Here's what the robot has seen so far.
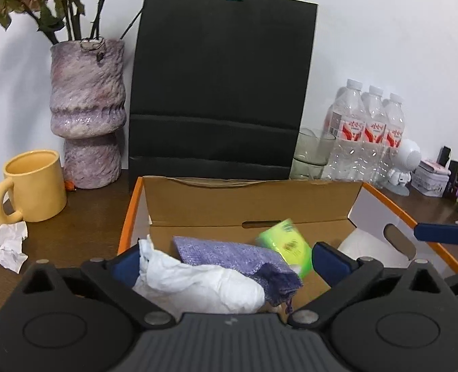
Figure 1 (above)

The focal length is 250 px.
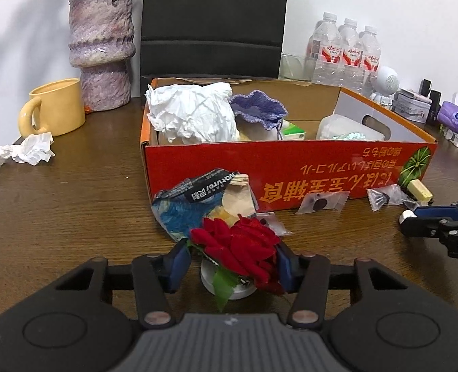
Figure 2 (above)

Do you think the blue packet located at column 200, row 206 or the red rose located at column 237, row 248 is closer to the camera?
red rose
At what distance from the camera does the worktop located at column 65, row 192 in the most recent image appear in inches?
8.8
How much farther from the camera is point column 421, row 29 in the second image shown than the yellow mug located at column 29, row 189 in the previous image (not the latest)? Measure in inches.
9.2
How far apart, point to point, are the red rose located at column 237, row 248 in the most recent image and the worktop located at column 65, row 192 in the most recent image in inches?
8.0
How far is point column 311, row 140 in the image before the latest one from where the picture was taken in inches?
17.6
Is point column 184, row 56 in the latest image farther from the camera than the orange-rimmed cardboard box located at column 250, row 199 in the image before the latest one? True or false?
true
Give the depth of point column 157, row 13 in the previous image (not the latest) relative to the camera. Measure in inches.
11.0
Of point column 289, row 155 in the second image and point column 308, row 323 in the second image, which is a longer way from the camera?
point column 289, row 155 in the second image
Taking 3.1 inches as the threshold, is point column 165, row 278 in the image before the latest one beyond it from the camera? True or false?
true
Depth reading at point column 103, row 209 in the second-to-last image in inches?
13.3
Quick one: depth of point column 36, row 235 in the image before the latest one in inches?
10.2
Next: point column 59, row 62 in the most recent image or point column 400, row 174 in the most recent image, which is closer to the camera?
point column 400, row 174 in the most recent image
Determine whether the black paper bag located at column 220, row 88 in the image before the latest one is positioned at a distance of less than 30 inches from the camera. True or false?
true
